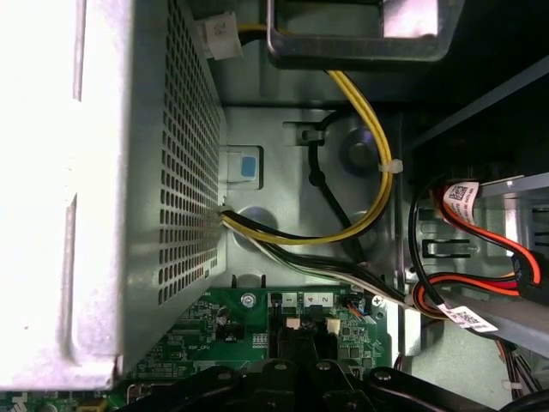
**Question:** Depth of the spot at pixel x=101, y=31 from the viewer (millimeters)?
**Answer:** 52 millimeters.

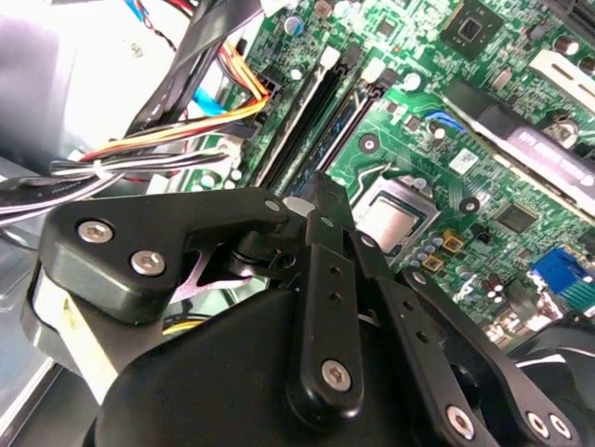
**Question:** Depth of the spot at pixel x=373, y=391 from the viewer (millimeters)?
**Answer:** 75 millimeters.

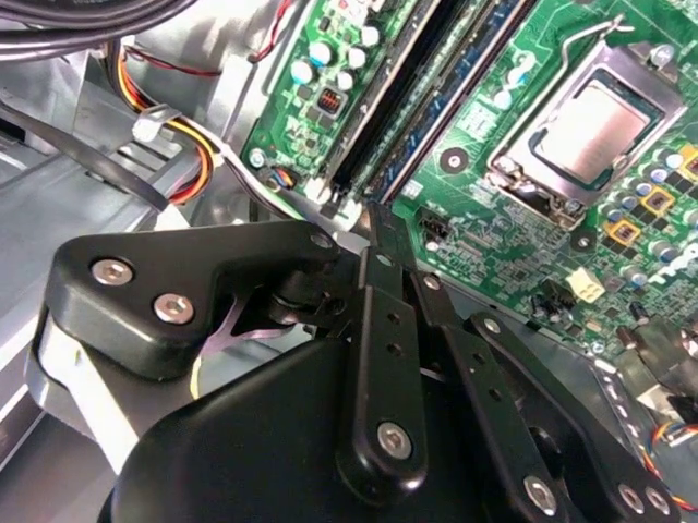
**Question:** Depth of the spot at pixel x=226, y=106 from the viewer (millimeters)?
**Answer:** 184 millimeters.

